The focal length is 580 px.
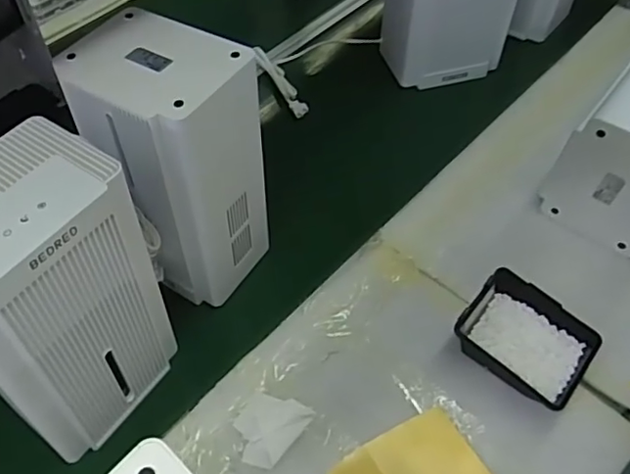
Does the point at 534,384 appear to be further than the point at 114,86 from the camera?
Yes

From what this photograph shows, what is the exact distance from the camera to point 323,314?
0.793 metres

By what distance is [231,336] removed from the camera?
32.39 inches

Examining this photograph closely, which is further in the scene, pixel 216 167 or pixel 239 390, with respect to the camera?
pixel 239 390

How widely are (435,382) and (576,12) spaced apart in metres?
0.894

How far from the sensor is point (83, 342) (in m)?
0.560

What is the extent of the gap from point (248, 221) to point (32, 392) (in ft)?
1.128

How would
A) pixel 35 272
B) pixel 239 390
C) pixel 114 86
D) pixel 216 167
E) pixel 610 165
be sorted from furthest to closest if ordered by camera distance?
pixel 610 165 > pixel 239 390 > pixel 216 167 > pixel 114 86 > pixel 35 272

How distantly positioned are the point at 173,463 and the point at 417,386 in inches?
17.76

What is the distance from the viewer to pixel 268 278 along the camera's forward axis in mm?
859

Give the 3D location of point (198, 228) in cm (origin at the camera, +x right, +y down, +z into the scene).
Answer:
(-14.1, -1.0, 67.7)

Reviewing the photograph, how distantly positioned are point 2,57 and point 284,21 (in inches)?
25.19

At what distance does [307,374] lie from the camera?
0.735m

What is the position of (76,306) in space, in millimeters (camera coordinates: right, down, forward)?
(-225, 65, 524)

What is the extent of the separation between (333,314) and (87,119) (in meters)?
0.404

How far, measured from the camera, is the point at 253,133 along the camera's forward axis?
67.9cm

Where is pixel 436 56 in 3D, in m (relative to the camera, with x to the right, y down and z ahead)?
(0.211, -0.319, 1.035)

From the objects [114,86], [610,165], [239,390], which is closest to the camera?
[114,86]

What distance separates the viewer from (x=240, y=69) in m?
0.587

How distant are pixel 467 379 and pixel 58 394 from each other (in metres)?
0.466

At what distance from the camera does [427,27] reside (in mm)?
992

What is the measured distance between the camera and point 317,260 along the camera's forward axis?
878mm

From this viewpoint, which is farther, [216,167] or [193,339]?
[193,339]
